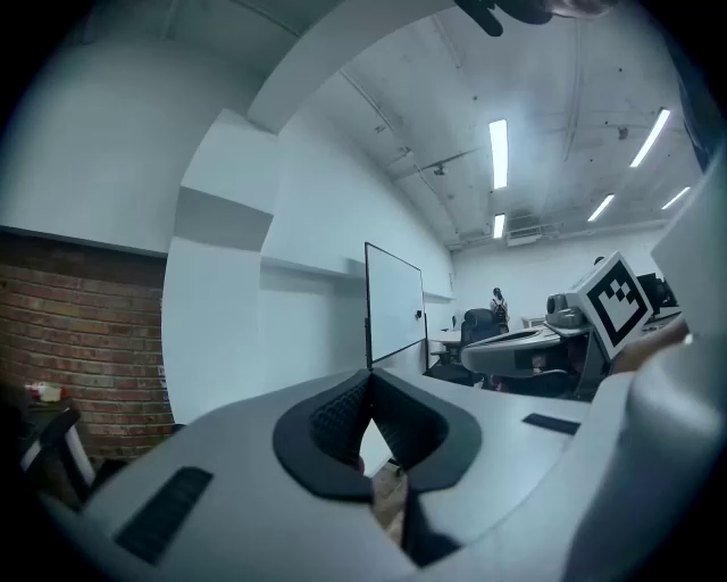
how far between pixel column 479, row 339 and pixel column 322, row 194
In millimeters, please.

about 1679 mm

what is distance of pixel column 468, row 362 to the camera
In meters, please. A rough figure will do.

about 0.15 m

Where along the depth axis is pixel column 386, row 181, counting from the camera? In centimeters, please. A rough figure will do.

about 219 cm

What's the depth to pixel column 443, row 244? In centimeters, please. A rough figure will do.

about 455 cm

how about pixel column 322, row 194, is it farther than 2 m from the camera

no

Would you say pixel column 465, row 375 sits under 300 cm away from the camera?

yes

